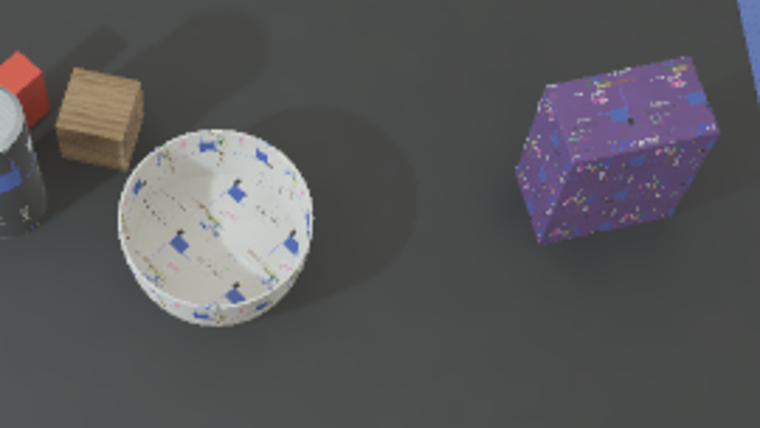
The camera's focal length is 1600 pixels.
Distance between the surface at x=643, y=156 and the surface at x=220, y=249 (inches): 11.5
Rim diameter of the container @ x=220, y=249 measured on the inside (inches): 5.0
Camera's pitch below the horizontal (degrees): 65
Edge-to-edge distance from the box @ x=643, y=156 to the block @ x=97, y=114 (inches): 10.6
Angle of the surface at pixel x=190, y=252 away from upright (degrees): 90
